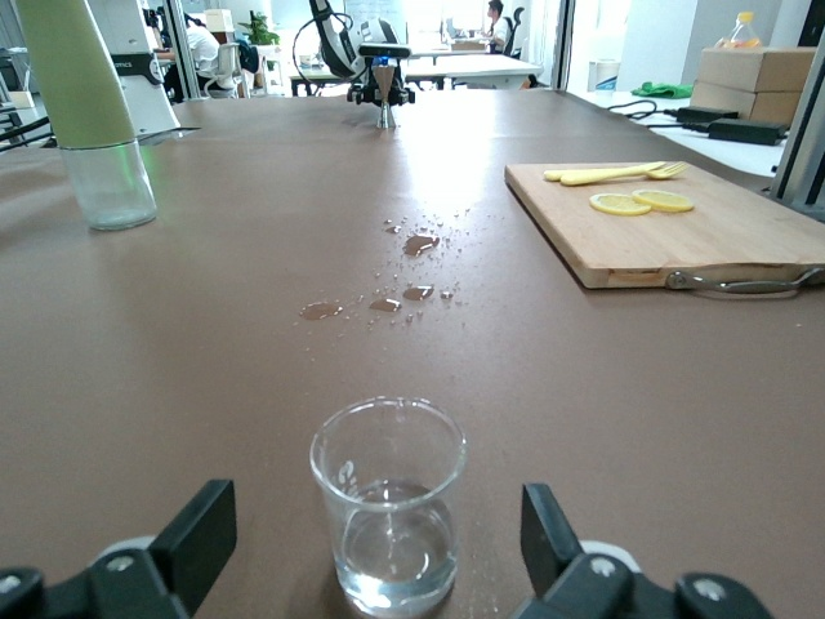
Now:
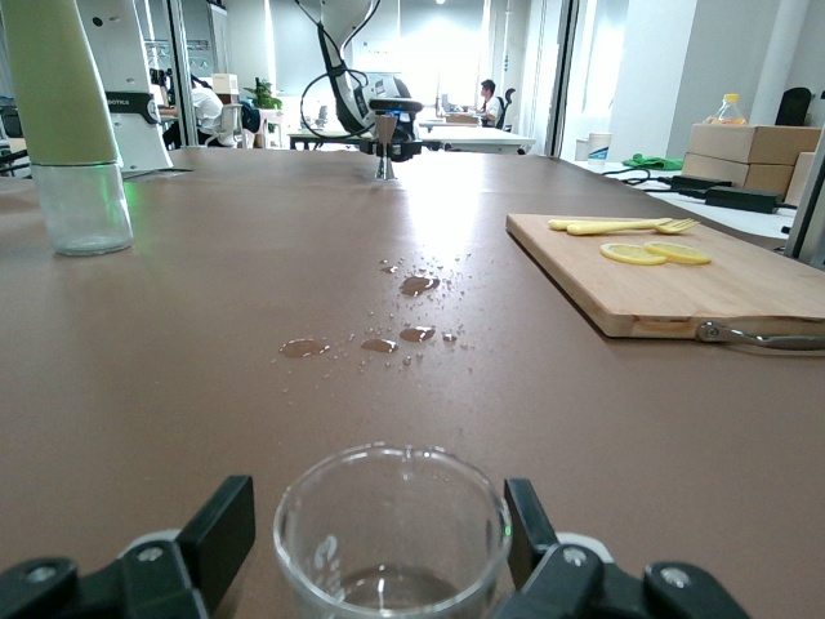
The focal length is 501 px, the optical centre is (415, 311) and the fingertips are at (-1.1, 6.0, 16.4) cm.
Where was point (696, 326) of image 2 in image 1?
[666, 276]
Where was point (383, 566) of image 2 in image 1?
[386, 481]
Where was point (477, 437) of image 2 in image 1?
[466, 384]
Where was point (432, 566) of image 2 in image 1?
[421, 480]
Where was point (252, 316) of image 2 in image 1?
[273, 283]
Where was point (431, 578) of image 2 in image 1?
[420, 487]
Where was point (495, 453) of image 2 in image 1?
[481, 397]
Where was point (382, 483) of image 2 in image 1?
[382, 425]
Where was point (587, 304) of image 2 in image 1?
[570, 258]
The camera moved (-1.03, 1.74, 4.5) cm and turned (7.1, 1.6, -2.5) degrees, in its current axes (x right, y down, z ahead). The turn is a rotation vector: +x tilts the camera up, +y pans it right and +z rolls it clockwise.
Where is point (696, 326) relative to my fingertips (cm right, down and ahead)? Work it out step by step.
Same point in image 1: (666, 276)
Lens distortion: small
Corrected for the turn = (666, 276) rotated by (-7.1, -1.6, 2.5) degrees = (649, 349)
Parallax in x = 649 - 696 = -47 px
Pixels from centre = 649 - 415 = 234 px
Depth = (focal length · move right - pixels from centre · move ahead) / parallax = (501 · (-1.03) - 234 · 4.5) / (-47) = (-516.03 - 1053) / (-47) = -1569.03 / (-47) = 33.4 cm
Right of the camera ≈ 18.9 cm
Down from the camera ≈ 1.0 cm
Offset = (right, down, depth) - fingertips = (18.9, 1.0, 33.4) - (-1.1, 6.0, 16.4) = (20.0, -5.0, 17.0) cm
Between the fingers? no
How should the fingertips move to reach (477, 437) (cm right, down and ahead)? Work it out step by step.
Same point in image 1: (466, 384)
Lens distortion: small
Corrected for the turn = (466, 384) rotated by (-7.1, -1.6, 2.5) degrees = (448, 451)
Parallax in x = 448 - 477 = -29 px
Pixels from centre = 448 - 415 = 33 px
Depth = (focal length · move right - pixels from centre · move ahead) / parallax = (501 · (-1.03) - 33 · 4.5) / (-29) = (-516.03 - 148.5) / (-29) = -664.53 / (-29) = 22.9 cm
Right of the camera = (x - centre x) · depth / focal length = (477 - 415) · 22.9 / 501 = 2.8 cm
Down from the camera = (y - centre y) · depth / focal length = (437 - 311) · 22.9 / 501 = 5.8 cm
Offset = (right, down, depth) - fingertips = (2.8, 5.8, 22.9) - (-1.1, 6.0, 16.4) = (3.9, -0.2, 6.5) cm
Between the fingers? no
